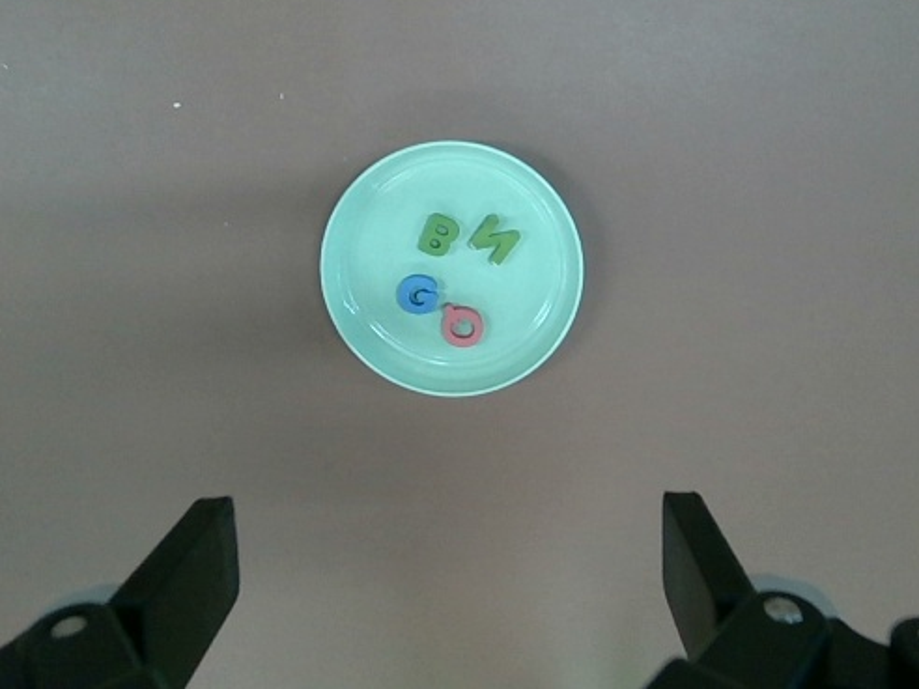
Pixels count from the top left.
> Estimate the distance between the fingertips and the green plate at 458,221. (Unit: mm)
The straight-line distance between the gripper tips and the green plate at 458,221 is 403 mm.
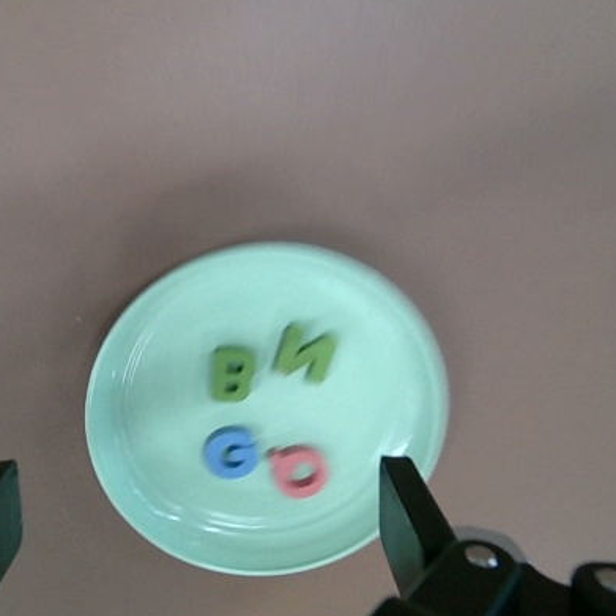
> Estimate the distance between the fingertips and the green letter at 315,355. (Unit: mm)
The straight-line distance between the gripper tips and the green letter at 315,355 is 191 mm.
